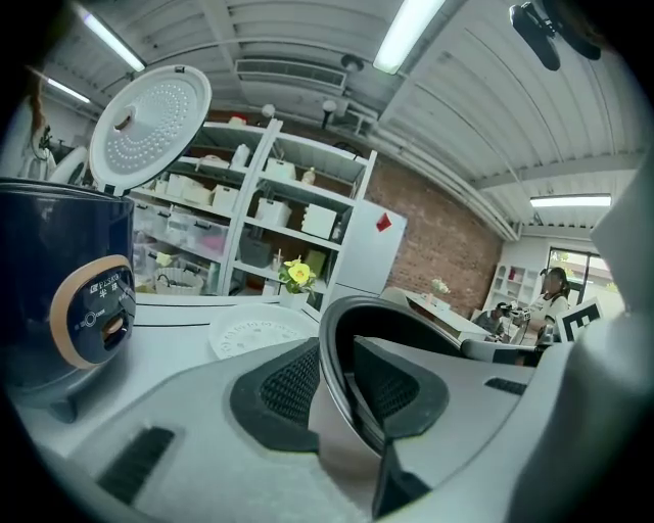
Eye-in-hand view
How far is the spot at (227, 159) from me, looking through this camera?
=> 1.56 m
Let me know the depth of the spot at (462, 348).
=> 0.15 m
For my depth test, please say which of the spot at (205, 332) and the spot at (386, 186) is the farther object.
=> The spot at (386, 186)
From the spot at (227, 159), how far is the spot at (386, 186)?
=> 2.17 m
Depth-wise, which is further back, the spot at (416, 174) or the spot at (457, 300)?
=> The spot at (457, 300)
